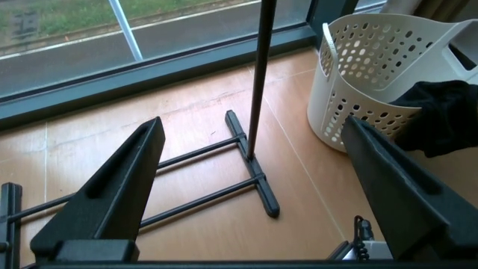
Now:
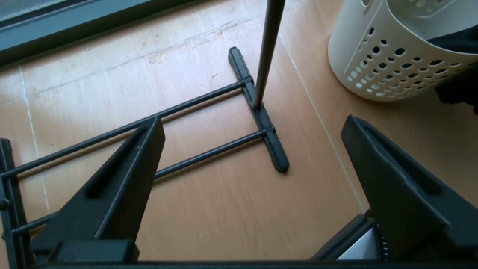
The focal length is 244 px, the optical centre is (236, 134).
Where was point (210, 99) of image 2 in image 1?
[209, 152]
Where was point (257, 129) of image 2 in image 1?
[249, 177]
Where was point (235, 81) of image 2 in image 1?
[231, 136]
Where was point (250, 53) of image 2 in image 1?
[243, 116]
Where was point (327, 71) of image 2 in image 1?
[308, 130]
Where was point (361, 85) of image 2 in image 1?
[335, 139]
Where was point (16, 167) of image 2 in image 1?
[22, 210]
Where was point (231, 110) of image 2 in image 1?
[227, 161]
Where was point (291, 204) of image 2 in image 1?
[283, 247]
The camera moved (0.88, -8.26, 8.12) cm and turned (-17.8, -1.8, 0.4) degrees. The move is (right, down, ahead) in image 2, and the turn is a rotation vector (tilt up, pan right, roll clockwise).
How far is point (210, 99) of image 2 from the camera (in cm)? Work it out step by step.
Match in image 1: (209, 152)
Lens distortion: small
Corrected for the turn = (209, 152) rotated by (17.8, 1.8, -0.4) degrees = (216, 75)
Disparity in y = 75 − 99 = -24 px
Pixels from centre = 75 − 134 = -59 px
Depth = (focal length × move down − pixels from centre × move ahead) ÷ disparity = (244 × (-8.26) − (-59) × 8.12) ÷ (-24) = (-2015.44 − (-479.08)) ÷ (-24) = -1536.36 ÷ (-24) = 64.0 cm
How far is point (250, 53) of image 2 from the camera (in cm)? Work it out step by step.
Match in image 1: (243, 116)
Lens distortion: small
Corrected for the turn = (243, 116) rotated by (17.8, 1.8, -0.4) degrees = (251, 35)
Disparity in y = 35 − 53 = -18 px
Pixels from centre = 35 − 134 = -99 px
Depth = (focal length × move down − pixels from centre × move ahead) ÷ disparity = (244 × (-8.26) − (-99) × 8.12) ÷ (-18) = (-2015.44 − (-803.88)) ÷ (-18) = -1211.56 ÷ (-18) = 67.3 cm
